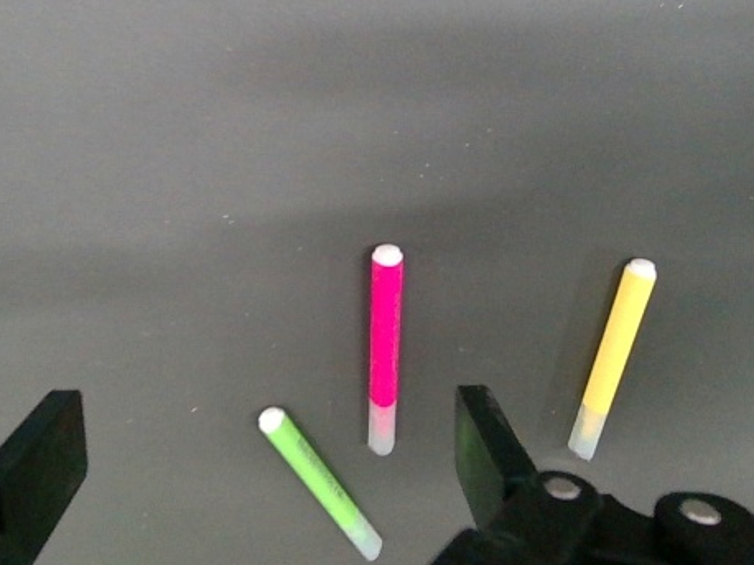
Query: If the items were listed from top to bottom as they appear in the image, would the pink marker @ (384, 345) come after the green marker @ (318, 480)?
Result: No
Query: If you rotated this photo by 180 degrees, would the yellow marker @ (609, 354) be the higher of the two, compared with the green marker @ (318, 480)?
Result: No
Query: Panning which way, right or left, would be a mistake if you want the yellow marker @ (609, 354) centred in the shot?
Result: Left
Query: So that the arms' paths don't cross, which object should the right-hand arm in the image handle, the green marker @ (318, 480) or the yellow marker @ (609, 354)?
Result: The yellow marker
